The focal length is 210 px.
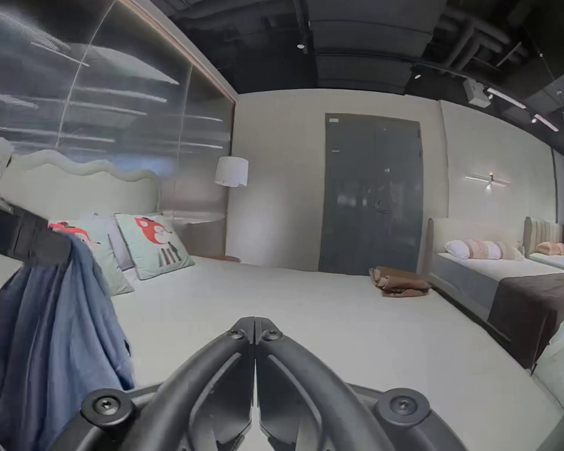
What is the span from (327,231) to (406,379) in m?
2.548

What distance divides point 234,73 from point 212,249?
300.6 centimetres

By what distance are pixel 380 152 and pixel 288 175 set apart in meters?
1.346

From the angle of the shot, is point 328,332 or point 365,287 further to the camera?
point 365,287

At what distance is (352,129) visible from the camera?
2728mm

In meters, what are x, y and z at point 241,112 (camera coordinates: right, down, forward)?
(-0.608, -1.806, 3.024)

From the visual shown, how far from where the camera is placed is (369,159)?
106.79 inches

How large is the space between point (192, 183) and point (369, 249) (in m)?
2.412

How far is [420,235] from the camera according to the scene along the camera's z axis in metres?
2.627

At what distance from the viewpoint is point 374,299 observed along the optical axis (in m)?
0.869

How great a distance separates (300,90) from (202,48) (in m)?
1.913

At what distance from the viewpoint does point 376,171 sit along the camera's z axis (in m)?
2.707

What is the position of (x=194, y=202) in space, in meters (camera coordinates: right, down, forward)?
(-0.974, -0.263, 2.239)

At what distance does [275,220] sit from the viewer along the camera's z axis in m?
2.965

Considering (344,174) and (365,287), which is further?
(344,174)

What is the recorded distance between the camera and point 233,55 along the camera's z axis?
2.905 metres

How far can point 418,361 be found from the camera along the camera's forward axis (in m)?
0.419

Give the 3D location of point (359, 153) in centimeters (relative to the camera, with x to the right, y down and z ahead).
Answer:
(109.3, -98.5, 273.5)

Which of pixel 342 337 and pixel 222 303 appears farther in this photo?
pixel 222 303

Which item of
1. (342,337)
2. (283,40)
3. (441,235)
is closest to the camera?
(342,337)

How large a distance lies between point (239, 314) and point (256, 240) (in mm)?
2346

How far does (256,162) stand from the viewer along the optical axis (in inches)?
117.94

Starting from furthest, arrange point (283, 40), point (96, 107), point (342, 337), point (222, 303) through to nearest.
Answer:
point (283, 40) → point (96, 107) → point (222, 303) → point (342, 337)
